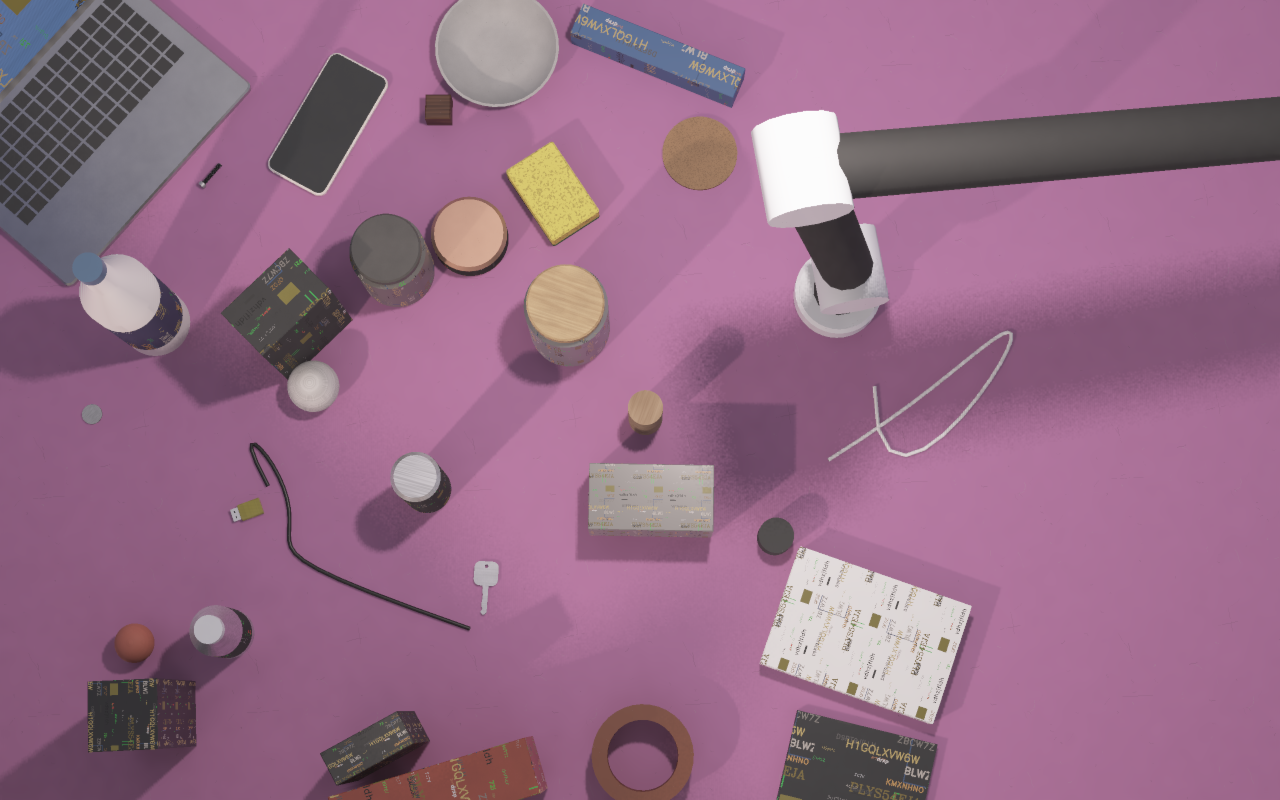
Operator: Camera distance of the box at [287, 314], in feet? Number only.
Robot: 7.3
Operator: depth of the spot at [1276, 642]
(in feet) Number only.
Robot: 7.7
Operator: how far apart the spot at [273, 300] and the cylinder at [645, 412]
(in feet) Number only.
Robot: 1.3
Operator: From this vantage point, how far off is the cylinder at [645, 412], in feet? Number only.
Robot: 7.6
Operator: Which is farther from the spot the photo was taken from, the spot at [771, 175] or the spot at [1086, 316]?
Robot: spot at [1086, 316]
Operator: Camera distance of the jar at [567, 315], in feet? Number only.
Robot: 7.4
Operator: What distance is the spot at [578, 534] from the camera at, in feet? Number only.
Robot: 7.8
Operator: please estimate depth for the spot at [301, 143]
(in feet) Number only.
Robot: 8.0
